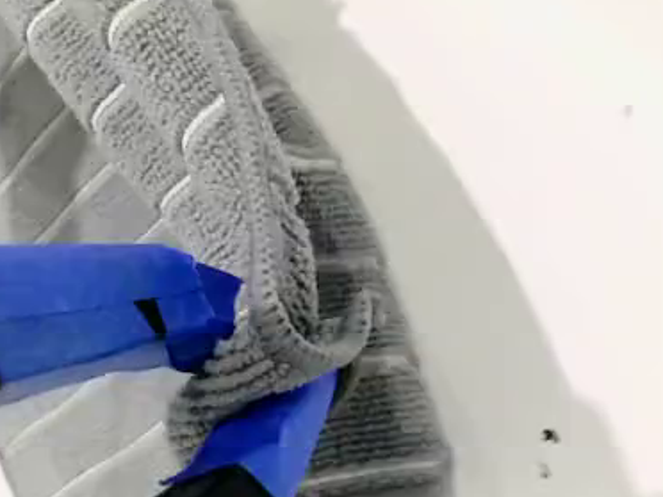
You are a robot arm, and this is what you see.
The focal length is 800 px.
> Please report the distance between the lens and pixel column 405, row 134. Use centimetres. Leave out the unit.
19.6
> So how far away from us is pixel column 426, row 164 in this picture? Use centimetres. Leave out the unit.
19.4
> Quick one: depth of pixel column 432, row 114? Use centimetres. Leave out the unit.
19.2
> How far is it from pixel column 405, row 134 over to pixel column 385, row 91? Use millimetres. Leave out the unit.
12
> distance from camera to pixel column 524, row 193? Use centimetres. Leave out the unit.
18.0
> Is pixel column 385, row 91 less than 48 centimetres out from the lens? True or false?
true
